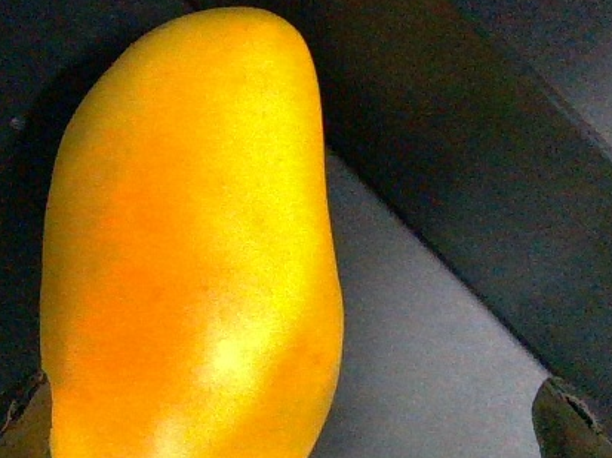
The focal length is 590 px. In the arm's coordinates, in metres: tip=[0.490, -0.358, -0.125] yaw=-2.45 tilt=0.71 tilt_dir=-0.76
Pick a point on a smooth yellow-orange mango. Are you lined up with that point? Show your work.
Smooth yellow-orange mango: at (191, 286)
Where the gripper would land if lowered straight down: (290, 394)
Gap right in the image ≈ -0.017 m
Gap up in the image ≈ 0.018 m
Image right, in the arm's axes = (cos(yaw), sin(yaw)) = (cos(-2.45), sin(-2.45)) = (-0.770, -0.638)
Image up, in the arm's axes = (-sin(yaw), cos(yaw)) = (0.638, -0.770)
Move = gap right × image right + gap up × image up = -0.017 × (-0.770, -0.638) + 0.018 × (0.638, -0.770) = (0.025, -0.003) m
Goal = tip + move = (0.490, -0.358) + (0.025, -0.003) = (0.515, -0.361) m
Distance to move = √(0.025² + (-0.003)²) = 0.025 m
Lined up (within 0.02 m)? 0.025 ≥ 0.02, so no
